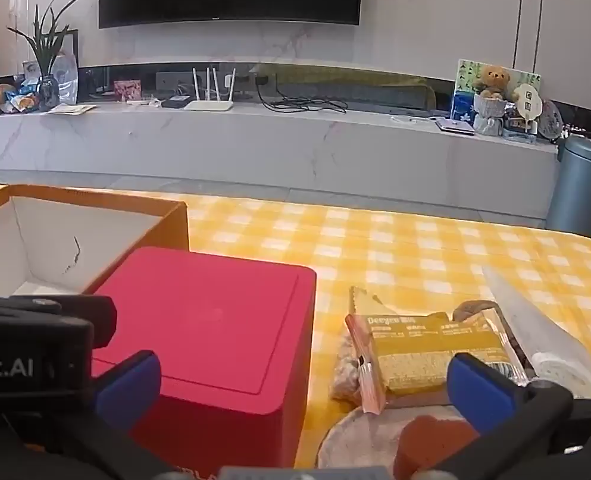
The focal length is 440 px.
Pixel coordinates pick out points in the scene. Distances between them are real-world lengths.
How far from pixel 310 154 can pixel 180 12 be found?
33.69 inches

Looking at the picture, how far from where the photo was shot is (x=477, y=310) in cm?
34.7

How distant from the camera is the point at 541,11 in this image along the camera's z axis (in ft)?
4.979

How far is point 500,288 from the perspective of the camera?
0.341 m

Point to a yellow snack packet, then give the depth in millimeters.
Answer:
(431,348), 283 millimeters

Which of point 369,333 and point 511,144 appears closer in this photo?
point 369,333

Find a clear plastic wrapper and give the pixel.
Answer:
(546, 323)

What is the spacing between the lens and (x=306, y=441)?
10.99 inches

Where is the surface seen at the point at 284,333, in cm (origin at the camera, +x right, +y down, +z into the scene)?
(-0.5, 4.3, 20.4)

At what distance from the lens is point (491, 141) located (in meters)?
1.583

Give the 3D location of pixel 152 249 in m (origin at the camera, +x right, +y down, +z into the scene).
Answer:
(-0.089, 0.006, 0.268)

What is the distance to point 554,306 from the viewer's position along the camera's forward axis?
0.416 m

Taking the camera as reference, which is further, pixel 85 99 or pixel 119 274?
pixel 85 99

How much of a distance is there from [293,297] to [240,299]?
1.09 inches

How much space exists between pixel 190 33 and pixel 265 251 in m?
1.692

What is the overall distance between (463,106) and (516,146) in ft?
1.020

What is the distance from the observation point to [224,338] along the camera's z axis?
19.8cm

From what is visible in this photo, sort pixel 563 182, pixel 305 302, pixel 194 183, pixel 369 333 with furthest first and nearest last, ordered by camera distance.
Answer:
1. pixel 194 183
2. pixel 563 182
3. pixel 369 333
4. pixel 305 302

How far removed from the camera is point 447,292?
43.8 centimetres
